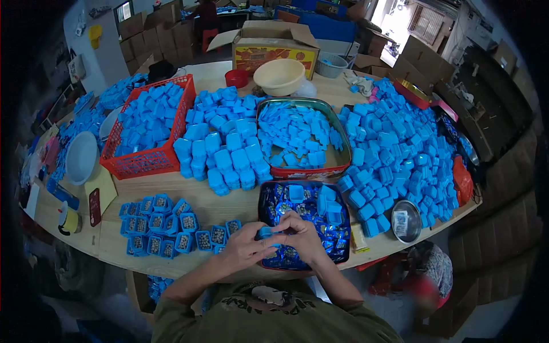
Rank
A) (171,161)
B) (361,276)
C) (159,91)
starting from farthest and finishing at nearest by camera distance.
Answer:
(361,276)
(159,91)
(171,161)

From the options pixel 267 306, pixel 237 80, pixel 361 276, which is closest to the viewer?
pixel 267 306

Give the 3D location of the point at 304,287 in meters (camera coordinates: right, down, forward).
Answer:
(0.072, 0.343, 0.461)

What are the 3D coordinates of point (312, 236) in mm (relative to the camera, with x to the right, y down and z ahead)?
(61, 118, 324)

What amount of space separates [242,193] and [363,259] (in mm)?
452

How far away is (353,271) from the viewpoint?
1.104 m

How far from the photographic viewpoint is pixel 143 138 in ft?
1.833

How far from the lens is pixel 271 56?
2.462 feet

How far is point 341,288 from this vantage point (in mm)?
316

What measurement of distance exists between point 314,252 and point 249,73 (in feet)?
2.965

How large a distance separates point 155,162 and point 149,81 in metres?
0.722

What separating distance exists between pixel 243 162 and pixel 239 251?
234 mm

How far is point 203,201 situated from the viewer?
52.4 cm

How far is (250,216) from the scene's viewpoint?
0.523 m

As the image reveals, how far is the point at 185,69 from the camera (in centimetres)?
85.4

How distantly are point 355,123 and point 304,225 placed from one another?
52.8cm

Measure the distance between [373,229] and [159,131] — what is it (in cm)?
89.3

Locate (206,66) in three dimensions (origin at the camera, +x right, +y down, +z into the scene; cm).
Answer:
(-46.7, -69.1, 87.3)

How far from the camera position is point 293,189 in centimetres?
52.8

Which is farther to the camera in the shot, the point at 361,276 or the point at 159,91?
the point at 361,276

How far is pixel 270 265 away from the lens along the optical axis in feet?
1.447

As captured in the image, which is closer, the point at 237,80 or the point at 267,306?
the point at 267,306
